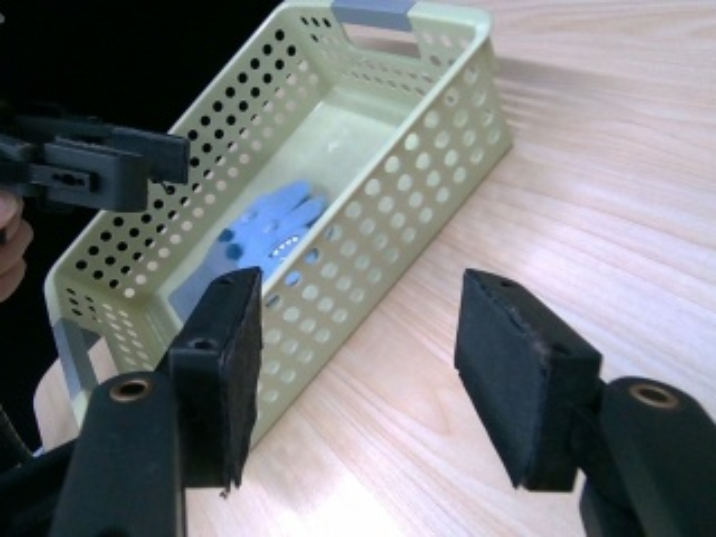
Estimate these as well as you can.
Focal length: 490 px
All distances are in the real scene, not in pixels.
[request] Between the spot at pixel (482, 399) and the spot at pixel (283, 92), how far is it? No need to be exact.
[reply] roughly 37 cm
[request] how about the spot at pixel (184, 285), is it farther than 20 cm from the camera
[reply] yes
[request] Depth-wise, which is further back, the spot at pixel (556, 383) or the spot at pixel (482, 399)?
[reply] the spot at pixel (482, 399)
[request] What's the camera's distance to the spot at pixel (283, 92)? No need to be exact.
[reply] roughly 40 cm
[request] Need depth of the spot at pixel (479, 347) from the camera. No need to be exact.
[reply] roughly 9 cm
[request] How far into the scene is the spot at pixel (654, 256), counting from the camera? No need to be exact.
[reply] roughly 23 cm
